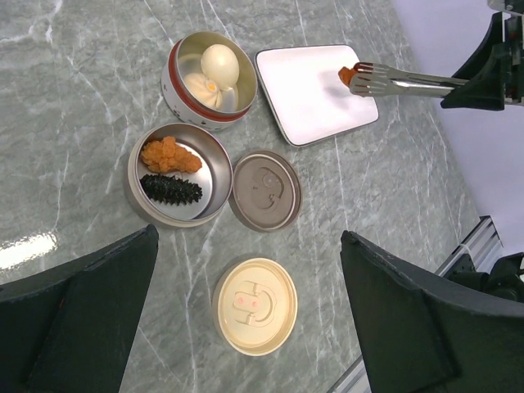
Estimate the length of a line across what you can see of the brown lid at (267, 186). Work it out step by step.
Actual size ≈ 11.6 cm
Opposite edges: (265, 231), (269, 152)
Size in the image = sqrt((269 - 265)^2 + (231 - 152)^2) = 79 px
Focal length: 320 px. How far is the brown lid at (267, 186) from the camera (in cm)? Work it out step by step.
Depth = focal length * actual size / size in the image = 320 * 11.6 / 79 = 47.0 cm
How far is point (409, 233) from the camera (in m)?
0.63
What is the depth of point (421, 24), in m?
0.81
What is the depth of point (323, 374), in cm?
45.4
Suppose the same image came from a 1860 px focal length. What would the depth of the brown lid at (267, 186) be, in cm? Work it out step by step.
Depth = focal length * actual size / size in the image = 1860 * 11.6 / 79 = 273.1 cm
